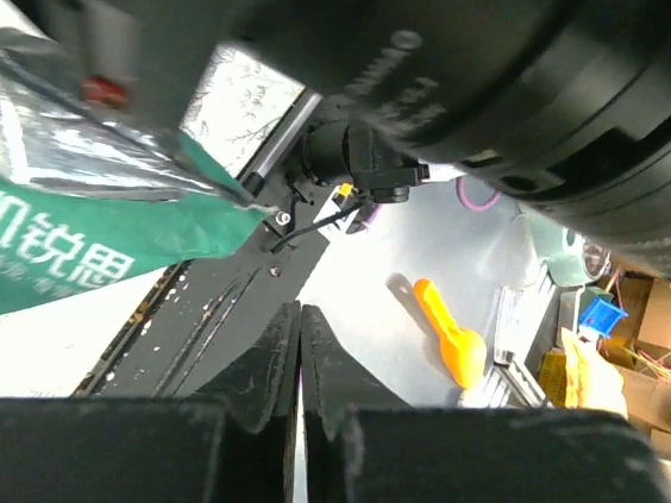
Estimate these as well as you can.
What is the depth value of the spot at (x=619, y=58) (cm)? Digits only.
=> 6.6
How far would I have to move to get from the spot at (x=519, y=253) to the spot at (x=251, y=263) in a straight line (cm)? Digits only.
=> 49.6
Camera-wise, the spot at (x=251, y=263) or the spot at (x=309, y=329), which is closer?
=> spot at (x=309, y=329)
